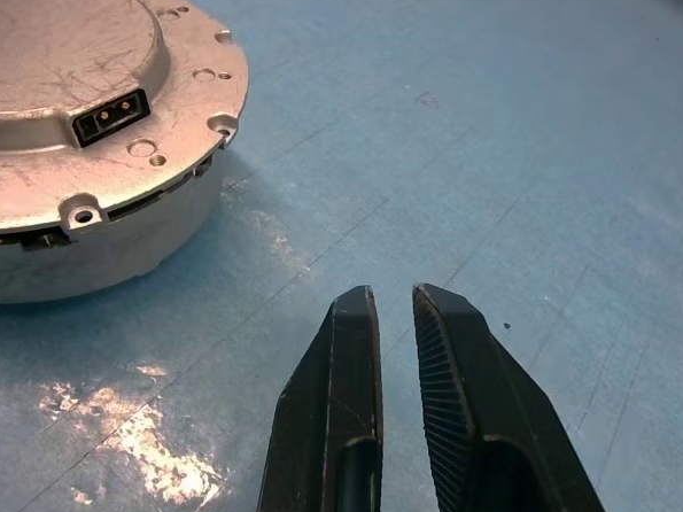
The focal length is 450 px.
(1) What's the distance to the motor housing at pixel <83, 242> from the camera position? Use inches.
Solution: It's roughly 3.9 in from the lens.
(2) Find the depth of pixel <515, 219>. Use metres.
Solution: Estimated at 0.184 m.
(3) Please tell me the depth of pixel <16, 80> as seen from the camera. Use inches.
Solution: Its depth is about 3.6 in.
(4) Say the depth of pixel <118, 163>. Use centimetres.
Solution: 9.6 cm from the camera.
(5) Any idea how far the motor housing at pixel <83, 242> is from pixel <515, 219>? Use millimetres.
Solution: It's about 154 mm.
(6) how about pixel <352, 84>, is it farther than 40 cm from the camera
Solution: no
